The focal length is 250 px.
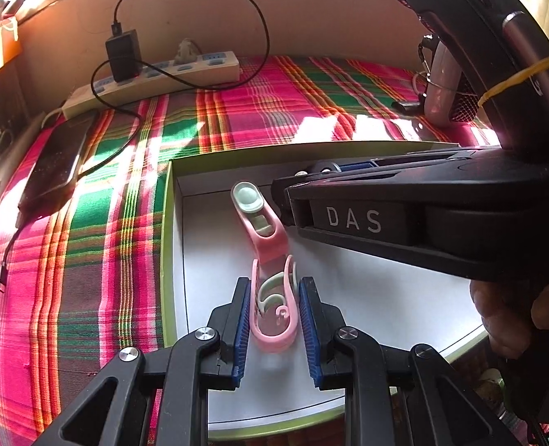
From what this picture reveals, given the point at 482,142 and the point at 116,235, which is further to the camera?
the point at 482,142

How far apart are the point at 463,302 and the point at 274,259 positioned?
134 millimetres

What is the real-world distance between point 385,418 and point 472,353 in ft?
0.43

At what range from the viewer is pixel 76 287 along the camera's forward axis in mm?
125

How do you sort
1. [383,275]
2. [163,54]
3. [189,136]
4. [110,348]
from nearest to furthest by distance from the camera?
[110,348] < [383,275] < [189,136] < [163,54]

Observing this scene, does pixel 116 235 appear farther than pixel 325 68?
No

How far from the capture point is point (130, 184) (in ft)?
0.58

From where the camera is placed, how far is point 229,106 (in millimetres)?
248

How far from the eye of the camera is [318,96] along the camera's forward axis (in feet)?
0.92

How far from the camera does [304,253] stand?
0.15 meters

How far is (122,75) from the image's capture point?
0.25m

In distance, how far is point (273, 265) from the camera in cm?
13.8

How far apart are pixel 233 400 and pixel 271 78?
13.77 inches

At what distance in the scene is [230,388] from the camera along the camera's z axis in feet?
0.22

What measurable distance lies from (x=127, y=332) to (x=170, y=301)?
47mm

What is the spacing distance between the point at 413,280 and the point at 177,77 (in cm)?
32.8

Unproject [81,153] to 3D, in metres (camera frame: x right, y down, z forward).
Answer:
(-0.187, -0.067, 0.185)

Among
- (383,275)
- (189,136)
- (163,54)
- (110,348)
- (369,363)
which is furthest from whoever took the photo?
(163,54)

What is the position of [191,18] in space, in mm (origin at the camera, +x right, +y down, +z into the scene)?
(-132, -324, 286)

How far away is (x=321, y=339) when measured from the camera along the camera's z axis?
0.250 ft

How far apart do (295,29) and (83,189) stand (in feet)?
1.33

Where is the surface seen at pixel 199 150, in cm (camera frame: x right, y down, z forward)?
(-6.4, -6.2, 20.2)

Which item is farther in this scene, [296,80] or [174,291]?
[296,80]
